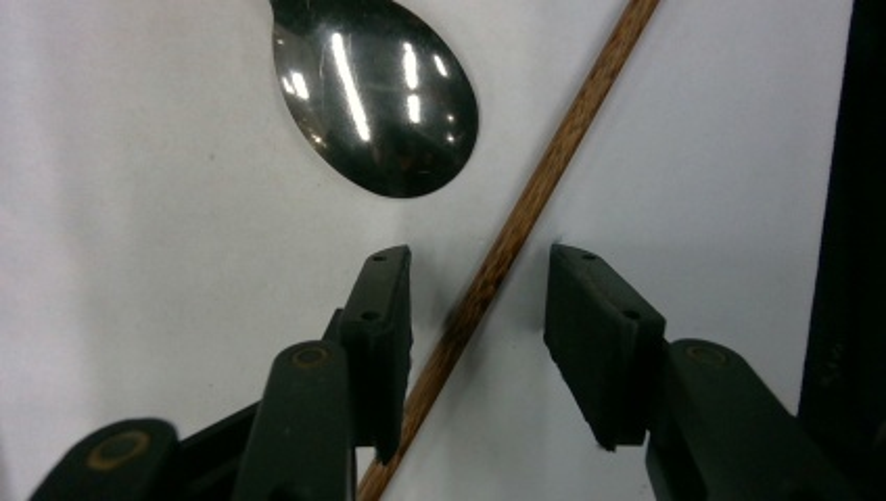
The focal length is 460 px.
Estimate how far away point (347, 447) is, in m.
0.049
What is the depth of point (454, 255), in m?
0.111
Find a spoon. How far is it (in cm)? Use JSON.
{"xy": [379, 99], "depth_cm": 10.4}
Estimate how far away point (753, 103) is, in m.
0.099
